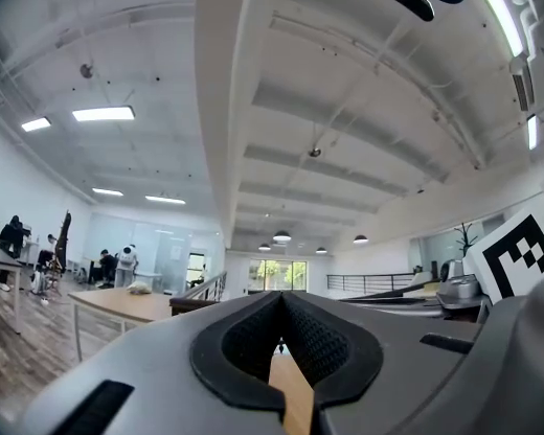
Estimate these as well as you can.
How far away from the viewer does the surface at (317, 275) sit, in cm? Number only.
618.3

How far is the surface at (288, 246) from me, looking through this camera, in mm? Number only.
6633

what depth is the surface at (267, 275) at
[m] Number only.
6.079

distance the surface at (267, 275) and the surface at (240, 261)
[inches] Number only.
48.5

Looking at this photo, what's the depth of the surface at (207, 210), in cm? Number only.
534.8

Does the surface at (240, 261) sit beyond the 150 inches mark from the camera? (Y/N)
Y

